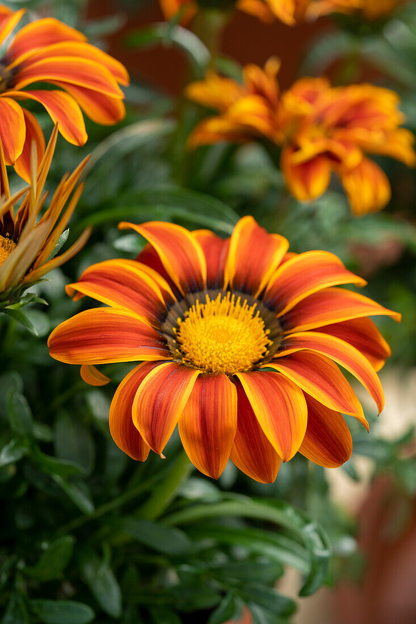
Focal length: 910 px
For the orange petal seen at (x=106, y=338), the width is 1.2 cm.
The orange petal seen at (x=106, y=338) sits 20.0 cm from the camera.
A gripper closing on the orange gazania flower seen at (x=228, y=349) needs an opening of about 7.4 cm.
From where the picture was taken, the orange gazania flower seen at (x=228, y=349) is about 21.6 cm away.
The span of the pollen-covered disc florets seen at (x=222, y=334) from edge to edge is 2.2 cm.
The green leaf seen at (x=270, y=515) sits 25.5 cm from the camera.
